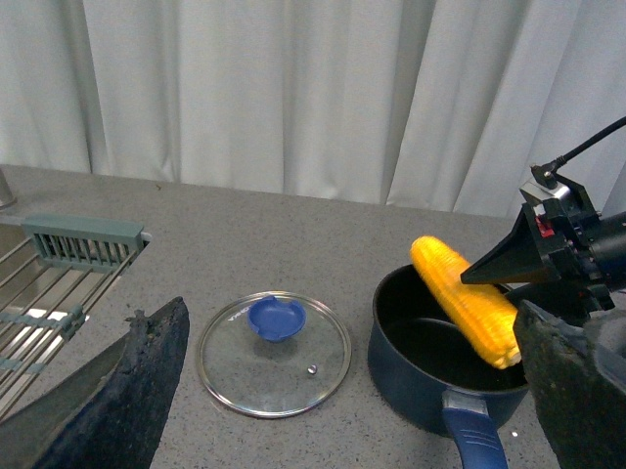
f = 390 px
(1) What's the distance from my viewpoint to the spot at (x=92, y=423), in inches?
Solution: 2.5
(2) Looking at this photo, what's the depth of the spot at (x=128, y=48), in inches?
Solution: 24.5
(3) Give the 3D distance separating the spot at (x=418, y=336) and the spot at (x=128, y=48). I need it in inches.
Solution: 24.3
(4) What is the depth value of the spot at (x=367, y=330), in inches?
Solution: 18.3
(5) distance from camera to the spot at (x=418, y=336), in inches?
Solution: 17.9
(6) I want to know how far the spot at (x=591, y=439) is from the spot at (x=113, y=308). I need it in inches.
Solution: 19.7
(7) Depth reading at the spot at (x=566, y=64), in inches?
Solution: 22.9
